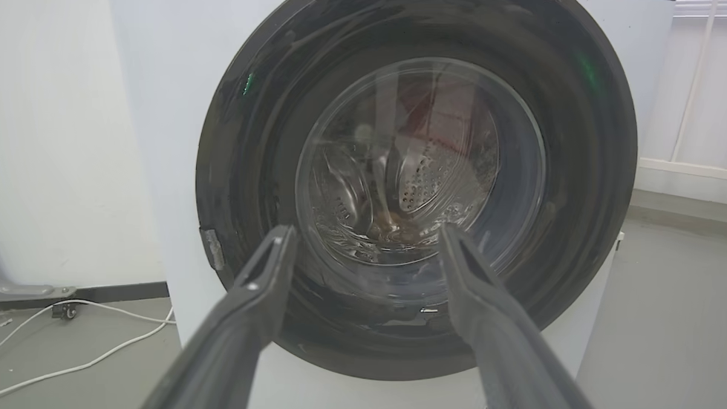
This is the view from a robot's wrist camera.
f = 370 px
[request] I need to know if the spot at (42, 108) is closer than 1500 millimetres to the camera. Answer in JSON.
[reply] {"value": true}
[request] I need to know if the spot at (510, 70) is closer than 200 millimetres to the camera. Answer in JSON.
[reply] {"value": false}
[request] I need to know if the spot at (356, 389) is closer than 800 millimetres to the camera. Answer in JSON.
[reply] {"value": true}
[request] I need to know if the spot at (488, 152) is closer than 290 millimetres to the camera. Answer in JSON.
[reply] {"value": false}
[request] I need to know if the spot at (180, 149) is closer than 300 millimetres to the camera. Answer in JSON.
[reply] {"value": false}
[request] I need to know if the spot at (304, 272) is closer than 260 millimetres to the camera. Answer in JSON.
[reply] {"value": false}
